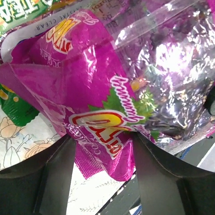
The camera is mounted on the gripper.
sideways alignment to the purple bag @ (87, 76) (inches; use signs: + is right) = -0.3
